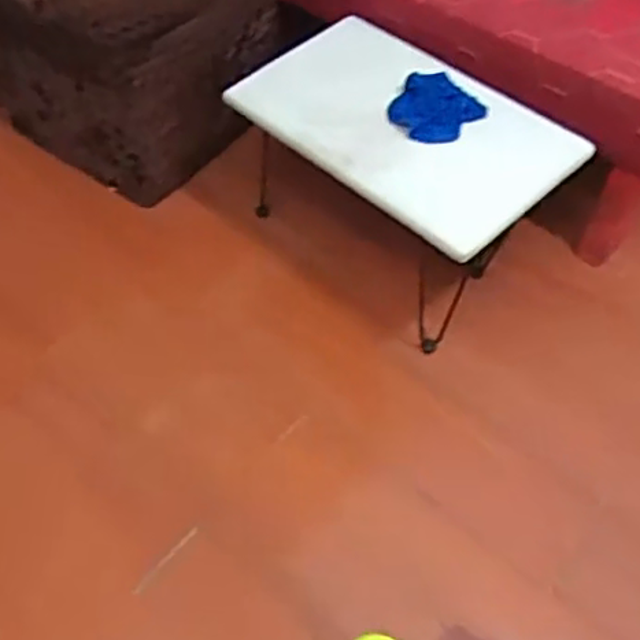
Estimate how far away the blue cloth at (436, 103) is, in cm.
128.1
